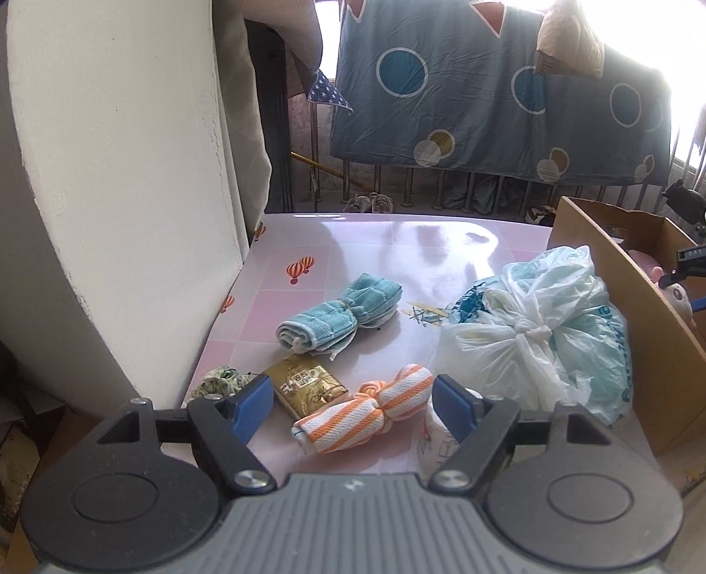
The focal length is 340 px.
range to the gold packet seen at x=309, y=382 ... 30.5 centimetres
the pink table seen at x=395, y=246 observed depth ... 53.4 centimetres
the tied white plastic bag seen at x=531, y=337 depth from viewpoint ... 26.6 centimetres
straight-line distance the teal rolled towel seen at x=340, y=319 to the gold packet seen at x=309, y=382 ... 8.0 centimetres
